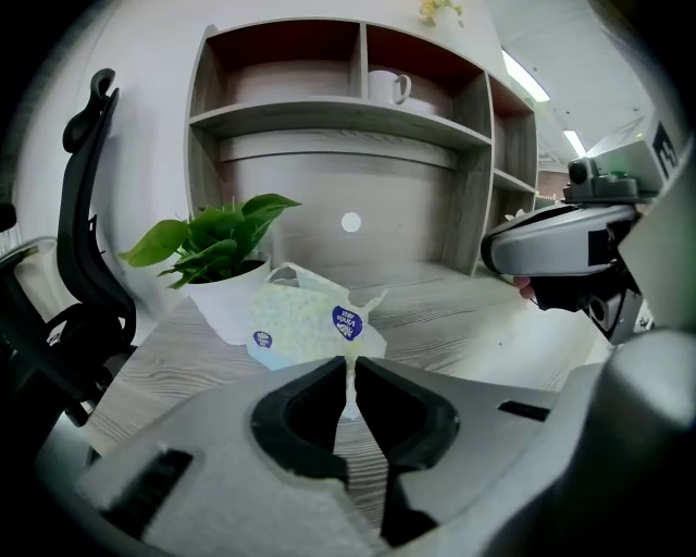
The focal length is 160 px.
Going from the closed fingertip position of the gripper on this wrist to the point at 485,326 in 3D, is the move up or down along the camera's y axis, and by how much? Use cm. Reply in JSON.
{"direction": "down", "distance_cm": 2.6}

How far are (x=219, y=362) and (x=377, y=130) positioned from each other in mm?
498

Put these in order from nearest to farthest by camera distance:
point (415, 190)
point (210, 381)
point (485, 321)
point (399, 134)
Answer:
1. point (210, 381)
2. point (485, 321)
3. point (399, 134)
4. point (415, 190)

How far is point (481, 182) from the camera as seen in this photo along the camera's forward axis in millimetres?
299

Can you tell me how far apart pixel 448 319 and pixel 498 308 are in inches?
5.08

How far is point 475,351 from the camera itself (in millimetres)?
174

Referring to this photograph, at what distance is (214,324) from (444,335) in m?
0.301

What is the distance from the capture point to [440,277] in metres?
0.371

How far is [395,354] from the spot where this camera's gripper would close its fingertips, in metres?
0.095

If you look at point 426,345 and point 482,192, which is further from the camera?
point 482,192

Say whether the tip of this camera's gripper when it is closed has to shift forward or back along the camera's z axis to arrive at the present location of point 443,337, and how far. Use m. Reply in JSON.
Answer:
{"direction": "forward", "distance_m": 0.091}

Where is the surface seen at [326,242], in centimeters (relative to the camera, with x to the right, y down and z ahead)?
(-5.8, -9.1, 41.5)

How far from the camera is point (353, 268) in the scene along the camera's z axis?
421 mm

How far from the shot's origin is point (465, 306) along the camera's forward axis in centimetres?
26.3

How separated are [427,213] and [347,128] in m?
0.299

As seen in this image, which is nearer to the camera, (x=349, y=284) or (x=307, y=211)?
(x=349, y=284)

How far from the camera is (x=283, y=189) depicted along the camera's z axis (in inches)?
13.45

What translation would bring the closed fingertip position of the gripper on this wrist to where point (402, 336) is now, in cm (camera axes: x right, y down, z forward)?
(6.4, 2.6, 9.8)

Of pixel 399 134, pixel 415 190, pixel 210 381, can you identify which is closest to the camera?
pixel 210 381

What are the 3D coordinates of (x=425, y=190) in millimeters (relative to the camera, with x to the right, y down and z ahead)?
(206, -234, 391)

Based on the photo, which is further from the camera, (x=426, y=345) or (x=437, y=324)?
(x=437, y=324)

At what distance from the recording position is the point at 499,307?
25.2 centimetres

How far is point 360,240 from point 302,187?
0.195 m

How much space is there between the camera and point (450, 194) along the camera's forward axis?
0.403 meters

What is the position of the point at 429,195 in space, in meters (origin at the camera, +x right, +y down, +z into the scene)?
(0.218, -0.225, 0.397)

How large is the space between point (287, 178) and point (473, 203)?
45.6 centimetres

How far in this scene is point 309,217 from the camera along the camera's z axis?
38.1 centimetres
